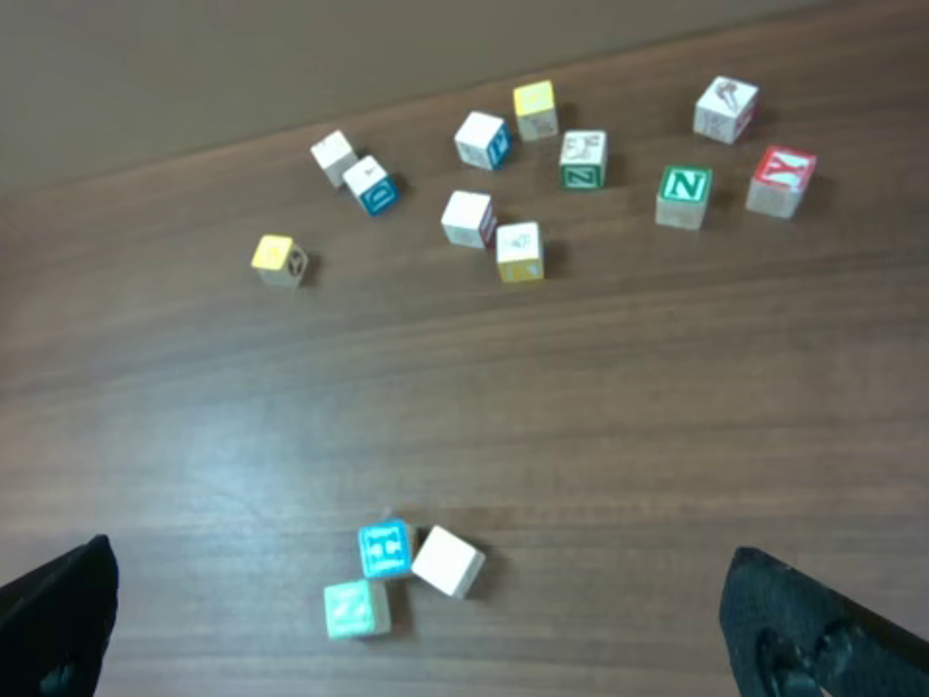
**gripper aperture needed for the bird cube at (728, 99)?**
Just about 3.7 centimeters.

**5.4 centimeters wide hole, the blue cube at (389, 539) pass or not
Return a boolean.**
true

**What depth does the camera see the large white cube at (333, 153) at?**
54.0 centimeters or so.

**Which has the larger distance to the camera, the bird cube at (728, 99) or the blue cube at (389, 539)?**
The bird cube is further away.

